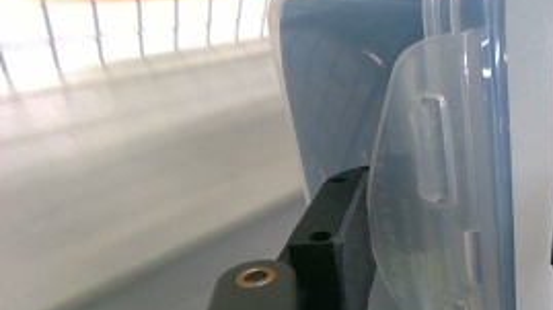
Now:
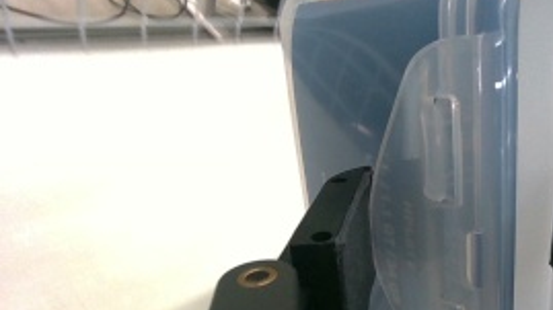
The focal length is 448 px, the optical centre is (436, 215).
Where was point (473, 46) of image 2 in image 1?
moved
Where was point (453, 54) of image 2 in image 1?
moved
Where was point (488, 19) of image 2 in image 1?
moved
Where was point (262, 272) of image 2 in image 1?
on the gripper
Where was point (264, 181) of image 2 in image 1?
[187, 11]
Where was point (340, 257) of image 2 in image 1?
on the gripper
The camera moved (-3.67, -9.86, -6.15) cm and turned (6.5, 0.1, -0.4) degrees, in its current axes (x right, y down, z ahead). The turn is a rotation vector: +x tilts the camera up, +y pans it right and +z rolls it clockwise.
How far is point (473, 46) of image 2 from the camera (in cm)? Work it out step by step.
Same point in image 1: it moved, so can't triangulate
Depth by eye ≈ 9.6 cm
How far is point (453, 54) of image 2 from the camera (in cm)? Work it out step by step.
Same point in image 1: it moved, so can't triangulate
Depth by eye ≈ 9.9 cm
